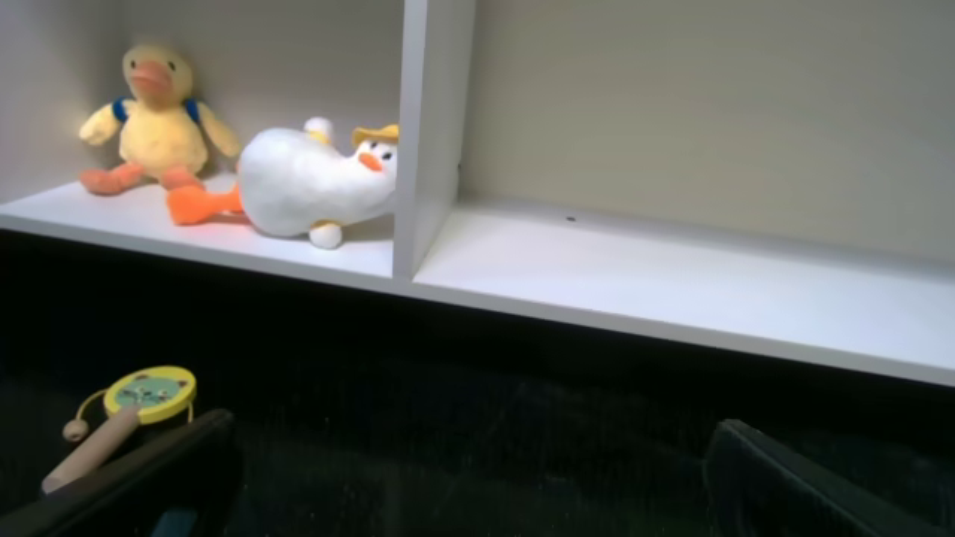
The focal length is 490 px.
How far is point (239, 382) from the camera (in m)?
0.35
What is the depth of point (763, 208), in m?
0.43
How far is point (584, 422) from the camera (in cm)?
34.2
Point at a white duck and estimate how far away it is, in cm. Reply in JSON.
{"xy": [299, 182], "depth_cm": 32.9}
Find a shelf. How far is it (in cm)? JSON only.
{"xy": [658, 284], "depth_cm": 34.5}
